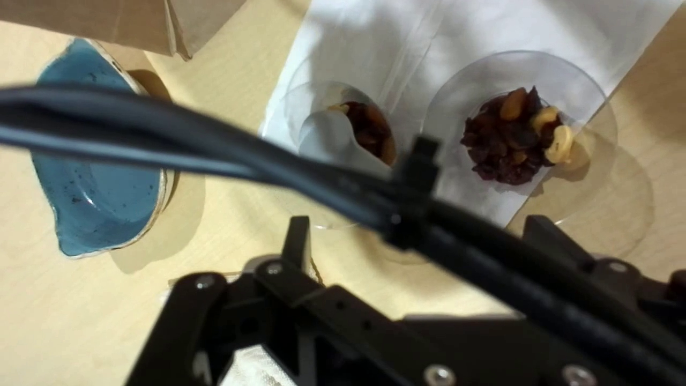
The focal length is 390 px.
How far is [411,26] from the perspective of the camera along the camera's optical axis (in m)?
0.262

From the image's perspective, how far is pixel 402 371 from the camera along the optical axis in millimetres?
70

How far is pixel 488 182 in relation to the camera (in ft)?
0.861

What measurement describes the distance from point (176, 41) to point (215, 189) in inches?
5.00

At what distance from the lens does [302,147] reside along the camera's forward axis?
0.258 m

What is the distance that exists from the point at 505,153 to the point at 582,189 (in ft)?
0.177

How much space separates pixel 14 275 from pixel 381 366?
0.646m

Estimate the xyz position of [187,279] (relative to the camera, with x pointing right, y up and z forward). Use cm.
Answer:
(-4.3, -2.3, 10.6)

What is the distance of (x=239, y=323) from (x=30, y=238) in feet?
1.741

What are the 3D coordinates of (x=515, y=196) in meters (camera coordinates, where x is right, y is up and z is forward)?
(0.112, -0.002, 0.258)

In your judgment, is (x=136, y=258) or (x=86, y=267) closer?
(x=136, y=258)

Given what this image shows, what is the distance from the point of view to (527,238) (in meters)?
0.159

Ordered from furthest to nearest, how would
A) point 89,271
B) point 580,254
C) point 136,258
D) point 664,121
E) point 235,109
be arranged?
point 89,271, point 136,258, point 235,109, point 664,121, point 580,254

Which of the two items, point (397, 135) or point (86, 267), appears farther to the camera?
point (86, 267)

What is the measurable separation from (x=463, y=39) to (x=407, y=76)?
0.138 feet

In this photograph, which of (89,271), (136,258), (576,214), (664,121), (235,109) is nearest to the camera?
(664,121)

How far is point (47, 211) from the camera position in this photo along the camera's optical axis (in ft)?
1.542

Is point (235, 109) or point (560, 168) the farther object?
point (235, 109)

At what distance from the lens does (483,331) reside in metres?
0.093

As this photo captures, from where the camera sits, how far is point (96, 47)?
0.318 metres

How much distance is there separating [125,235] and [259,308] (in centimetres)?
33.0

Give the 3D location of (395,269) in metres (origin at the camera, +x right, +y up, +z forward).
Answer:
(0.039, -0.059, 0.305)

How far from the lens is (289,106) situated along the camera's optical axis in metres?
0.305
